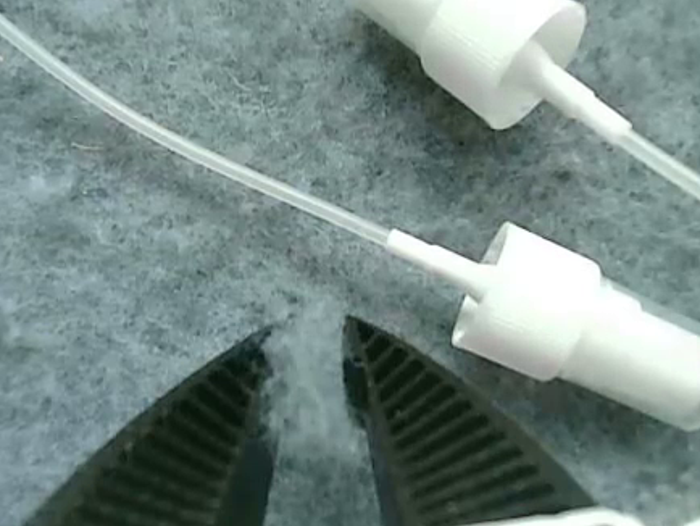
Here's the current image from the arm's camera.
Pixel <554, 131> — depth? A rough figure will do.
approx. 14 cm
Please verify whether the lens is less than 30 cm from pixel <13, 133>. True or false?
true
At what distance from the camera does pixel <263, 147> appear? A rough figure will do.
approx. 14 cm
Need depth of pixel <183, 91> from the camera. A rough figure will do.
approx. 14 cm
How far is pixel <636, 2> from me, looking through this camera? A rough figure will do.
approx. 14 cm
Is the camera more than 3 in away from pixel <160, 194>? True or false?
true
